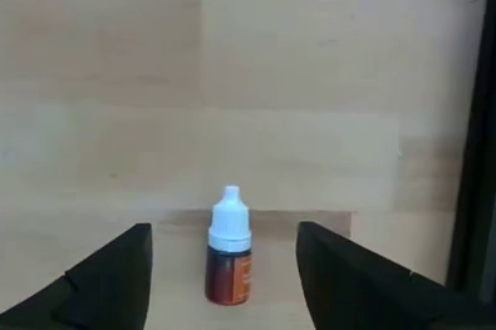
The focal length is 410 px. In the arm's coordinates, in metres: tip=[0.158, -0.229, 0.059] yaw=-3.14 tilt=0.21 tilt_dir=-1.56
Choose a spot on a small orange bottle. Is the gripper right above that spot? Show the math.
Small orange bottle: at (229, 232)
Where the gripper would land: (220, 196)
Error right in the image: about 0.003 m
Error up in the image: about -0.014 m
Image right, in the arm's axes = (cos(yaw), sin(yaw)) = (cos(-3.14), sin(-3.14)) = (-1.000, -0.002)
Image up, in the arm's axes = (-sin(yaw), cos(yaw)) = (0.002, -1.000)
Move = error right * image right + error up * image up = 0.003 * (-1.000, -0.002) + (-0.014) * (0.002, -1.000) = (-0.003, 0.014) m
Target = tip + move = (0.158, -0.229) + (-0.003, 0.014) = (0.155, -0.215) m
Distance to move = sqrt((-0.003)^2 + 0.014^2) = 0.014 m
Lined up (within 0.02 m)? 0.014 < 0.02, so yes
